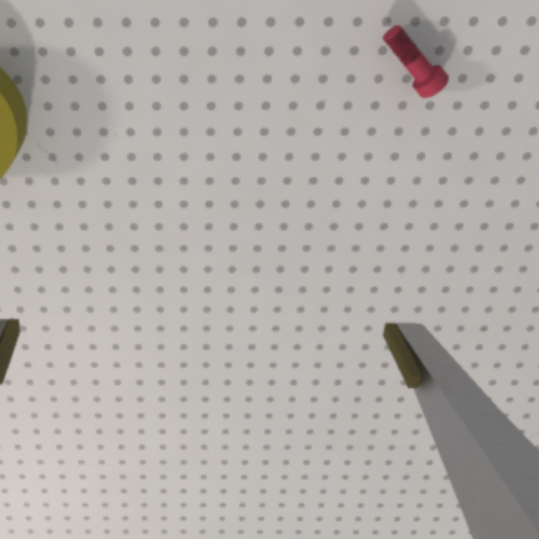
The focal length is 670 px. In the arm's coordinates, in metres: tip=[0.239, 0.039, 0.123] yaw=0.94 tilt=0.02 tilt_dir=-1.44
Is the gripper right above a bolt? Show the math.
Bolt: at (415, 62)
Spot straight below the gripper: (193, 138)
Error right in the image: about 0.081 m
Error up in the image: about 0.035 m
Image right, in the arm's axes = (cos(yaw), sin(yaw)) = (cos(0.94), sin(0.94)) = (0.590, 0.808)
Image up, in the arm's axes = (-sin(yaw), cos(yaw)) = (-0.808, 0.590)
Move = error right * image right + error up * image up = 0.081 * (0.590, 0.808) + 0.035 * (-0.808, 0.590) = (0.020, 0.086) m
Target = tip + move = (0.239, 0.039) + (0.020, 0.086) = (0.259, 0.125) m
Distance to move = sqrt(0.020^2 + 0.086^2) = 0.088 m
Lined up (within 0.02 m)? 0.088 >= 0.02, so no
